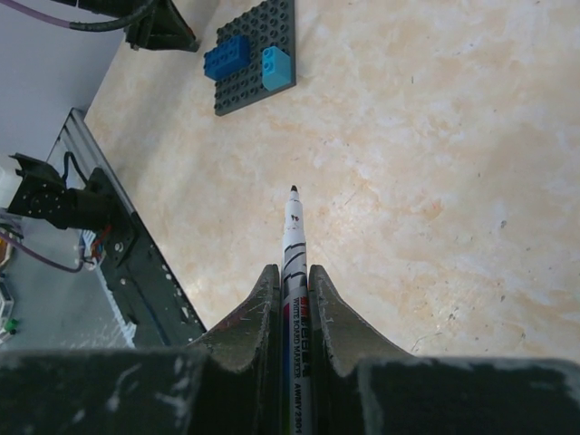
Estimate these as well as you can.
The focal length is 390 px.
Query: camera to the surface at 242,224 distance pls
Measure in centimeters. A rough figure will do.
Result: Approximately 47cm.
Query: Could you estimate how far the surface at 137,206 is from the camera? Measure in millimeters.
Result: Approximately 622mm.
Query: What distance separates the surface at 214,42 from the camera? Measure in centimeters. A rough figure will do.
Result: Approximately 56cm.
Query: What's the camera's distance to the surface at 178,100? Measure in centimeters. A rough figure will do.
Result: Approximately 60cm.
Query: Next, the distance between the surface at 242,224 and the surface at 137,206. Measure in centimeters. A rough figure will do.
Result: Approximately 24cm.
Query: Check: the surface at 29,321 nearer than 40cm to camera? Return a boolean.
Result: False
